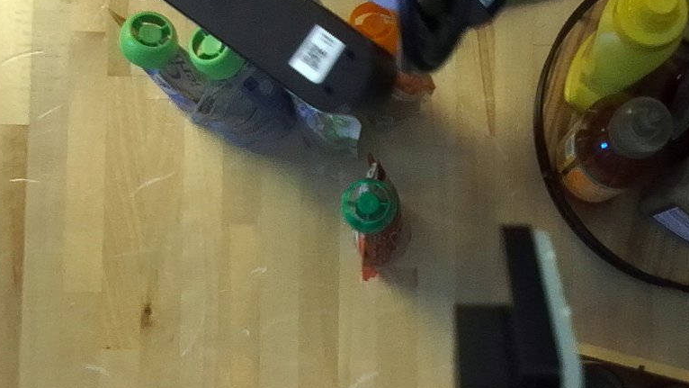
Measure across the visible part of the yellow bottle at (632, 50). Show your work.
Physical size ≈ 4.2 cm
Edge pixels: (596, 28), (657, 66)
Size in the image = √((657 − 596)² + (66 − 28)²) = 72 px
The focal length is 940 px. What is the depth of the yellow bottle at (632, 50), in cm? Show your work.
Depth = focal length × physical size ÷ size in the image = 940 × 4.2 ÷ 72 = 54.8 cm
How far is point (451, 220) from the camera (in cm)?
68.3
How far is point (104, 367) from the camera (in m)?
0.672
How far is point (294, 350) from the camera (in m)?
0.674
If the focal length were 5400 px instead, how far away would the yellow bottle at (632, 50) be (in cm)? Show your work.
Depth = focal length × physical size ÷ size in the image = 5400 × 4.2 ÷ 72 = 315.0 cm
